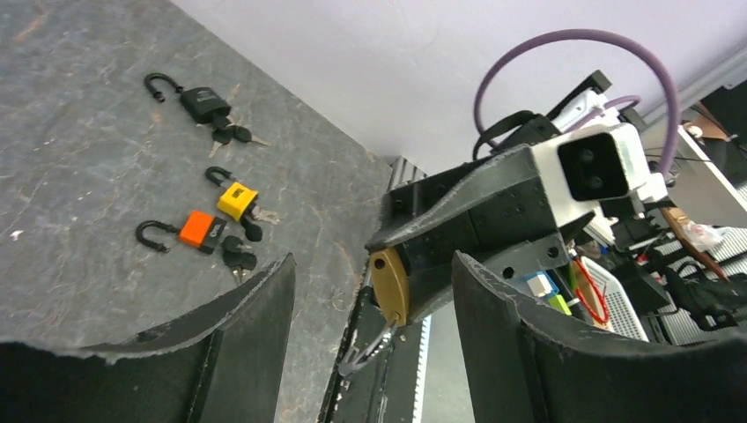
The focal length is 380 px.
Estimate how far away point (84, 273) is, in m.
0.369
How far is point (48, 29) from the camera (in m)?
0.499
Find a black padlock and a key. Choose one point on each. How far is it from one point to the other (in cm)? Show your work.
Black padlock: pixel (209, 109), depth: about 55.7 cm
Key: pixel (221, 136), depth: about 56.9 cm
Offset across the image: about 3.9 cm
Depth offset = 56.9 - 55.7 = 1.2 cm
Total distance = sqrt(offset across the image^2 + depth offset^2) = sqrt(3.9^2 + 1.2^2) = 4.1 cm
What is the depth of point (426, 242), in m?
0.268
